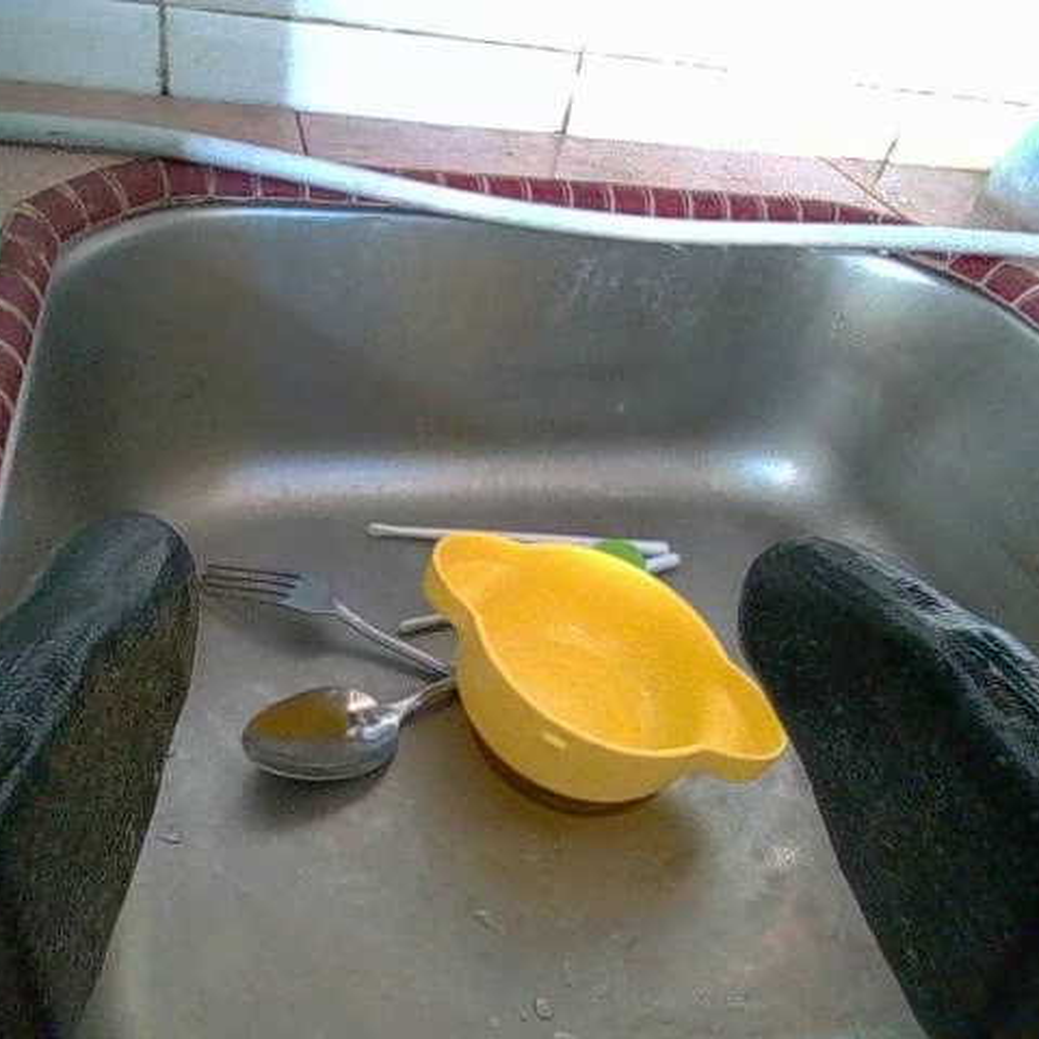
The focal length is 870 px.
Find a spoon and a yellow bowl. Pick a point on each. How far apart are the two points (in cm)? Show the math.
Spoon: pixel (325, 734), depth ≈ 31.6 cm
Yellow bowl: pixel (600, 687), depth ≈ 33.8 cm
Offset across the image ≈ 10.5 cm
Depth offset = 33.8 − 31.6 = 2.2 cm
Straight-line distance = √(offset across the image² + depth offset²) = √(10.5² + 2.2²) = 10.7 cm
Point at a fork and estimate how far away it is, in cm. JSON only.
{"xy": [301, 594], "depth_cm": 37.5}
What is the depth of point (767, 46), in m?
0.418
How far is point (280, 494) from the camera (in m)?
0.402
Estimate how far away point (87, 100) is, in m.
0.360
